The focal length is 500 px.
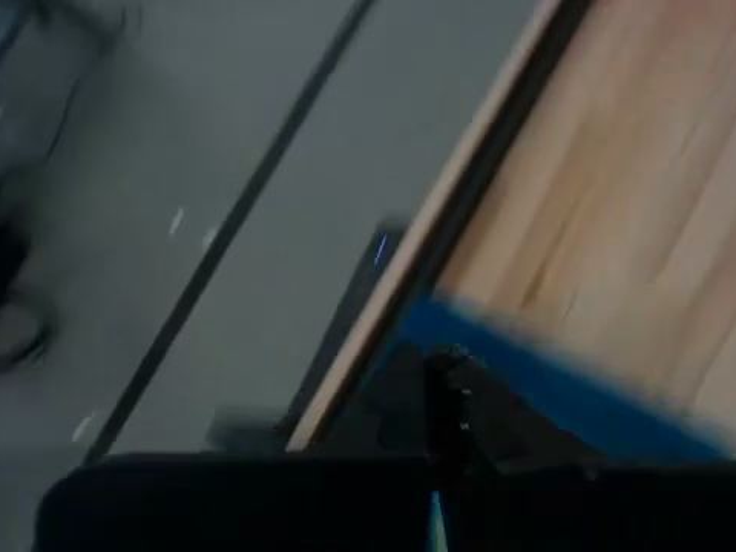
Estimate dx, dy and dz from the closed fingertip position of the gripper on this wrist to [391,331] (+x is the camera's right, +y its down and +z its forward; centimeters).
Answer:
(0.2, 2.0, 24.9)

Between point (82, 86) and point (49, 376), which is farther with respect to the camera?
point (82, 86)

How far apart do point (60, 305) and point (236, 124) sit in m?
0.920

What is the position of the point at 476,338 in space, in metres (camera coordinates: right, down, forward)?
(0.063, 0.036, 0.287)

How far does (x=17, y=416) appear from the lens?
5.802ft

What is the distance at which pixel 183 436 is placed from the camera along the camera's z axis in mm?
1462

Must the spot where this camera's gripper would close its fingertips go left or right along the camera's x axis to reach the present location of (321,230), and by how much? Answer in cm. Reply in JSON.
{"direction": "left", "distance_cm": 15.2}

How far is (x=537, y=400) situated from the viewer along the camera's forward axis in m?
0.300

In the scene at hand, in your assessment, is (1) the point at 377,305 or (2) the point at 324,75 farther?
(2) the point at 324,75

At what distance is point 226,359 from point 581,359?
4.281 ft

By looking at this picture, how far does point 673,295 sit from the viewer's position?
0.993 feet

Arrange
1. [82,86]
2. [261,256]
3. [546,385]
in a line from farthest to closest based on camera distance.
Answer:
[82,86]
[261,256]
[546,385]

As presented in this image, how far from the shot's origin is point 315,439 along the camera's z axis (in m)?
0.357

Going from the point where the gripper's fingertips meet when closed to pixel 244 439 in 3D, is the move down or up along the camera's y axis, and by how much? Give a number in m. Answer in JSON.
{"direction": "down", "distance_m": 0.096}

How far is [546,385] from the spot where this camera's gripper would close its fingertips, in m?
0.199

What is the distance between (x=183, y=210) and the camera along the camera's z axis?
68.43 inches

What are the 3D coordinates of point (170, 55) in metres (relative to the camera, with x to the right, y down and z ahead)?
(-0.794, -0.889, 2.037)

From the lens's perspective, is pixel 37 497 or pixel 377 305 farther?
pixel 37 497

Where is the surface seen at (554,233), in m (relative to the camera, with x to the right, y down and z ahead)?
(0.132, -0.030, 0.346)

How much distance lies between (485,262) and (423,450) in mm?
313

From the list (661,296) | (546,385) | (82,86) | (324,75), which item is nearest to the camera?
(546,385)

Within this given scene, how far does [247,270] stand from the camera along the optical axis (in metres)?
1.546

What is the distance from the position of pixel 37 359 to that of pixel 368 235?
131.6 cm

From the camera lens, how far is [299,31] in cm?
177.8

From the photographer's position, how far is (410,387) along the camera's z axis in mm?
79

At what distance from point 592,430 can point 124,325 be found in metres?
1.687

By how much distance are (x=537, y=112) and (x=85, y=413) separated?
1.743m
